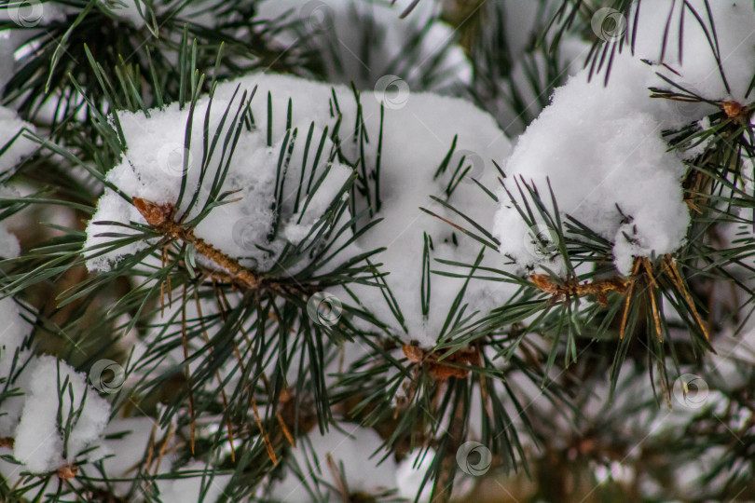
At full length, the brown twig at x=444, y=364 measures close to 32 mm.
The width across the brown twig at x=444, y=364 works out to 12 mm.
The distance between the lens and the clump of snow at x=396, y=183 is 324 mm.
